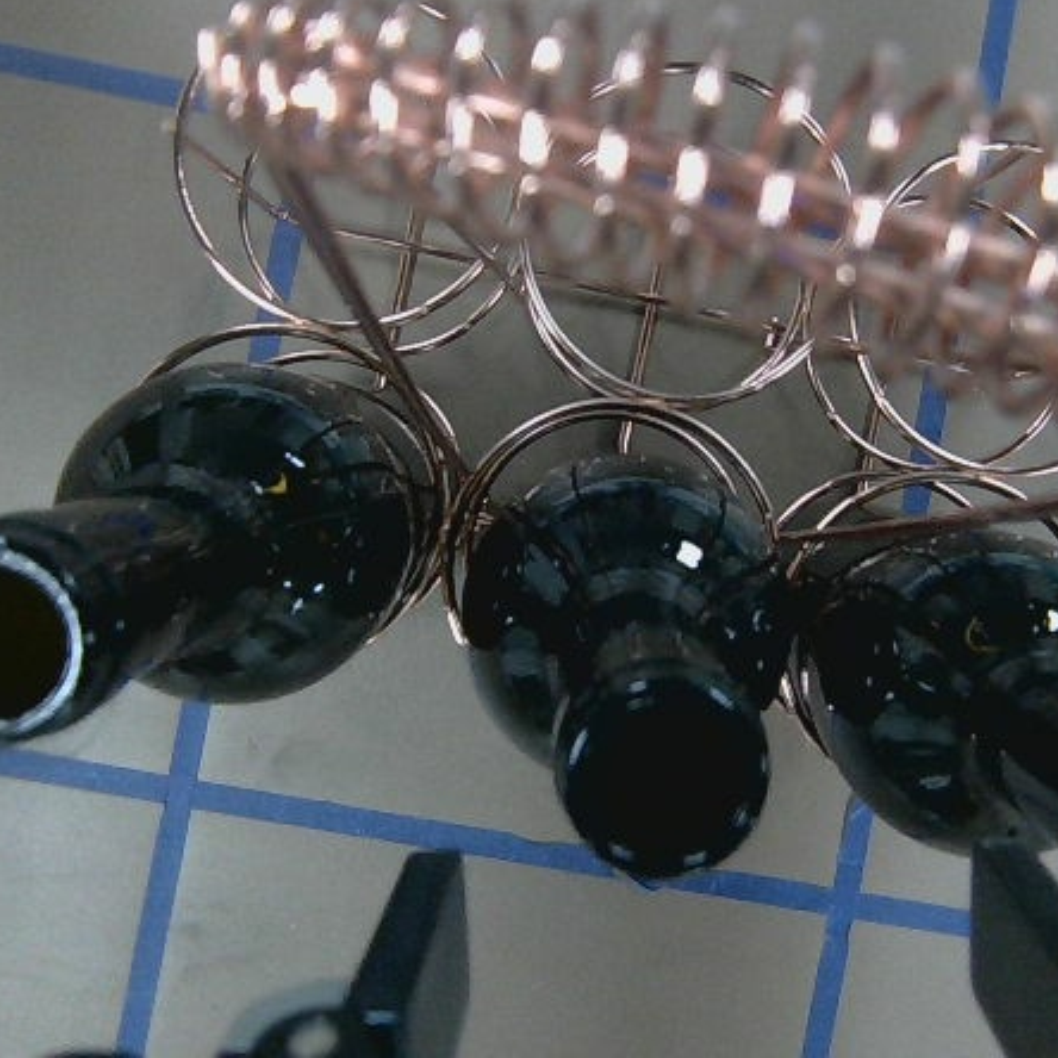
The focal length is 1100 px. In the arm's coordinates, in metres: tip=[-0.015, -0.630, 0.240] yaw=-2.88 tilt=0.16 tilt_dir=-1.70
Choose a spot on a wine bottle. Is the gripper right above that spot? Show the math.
Wine bottle: pixel (623, 592)
Where the gripper would land: (629, 688)
Gap right in the image ≈ -0.010 m
Gap up in the image ≈ 0.042 m
Image right, in the arm's axes = (cos(yaw), sin(yaw)) = (cos(-2.88), sin(-2.88)) = (-0.966, -0.259)
Image up, in the arm's axes = (-sin(yaw), cos(yaw)) = (0.259, -0.966)
Move = gap right · image right + gap up · image up = -0.010 · (-0.966, -0.259) + 0.042 · (0.259, -0.966) = (0.021, -0.038) m
Target = tip + move = (-0.015, -0.630) + (0.021, -0.038) = (0.006, -0.668) m
Distance to move = √(0.021² + (-0.038)²) = 0.043 m
Lined up (within 0.02 m)? 0.043 ≥ 0.02, so no
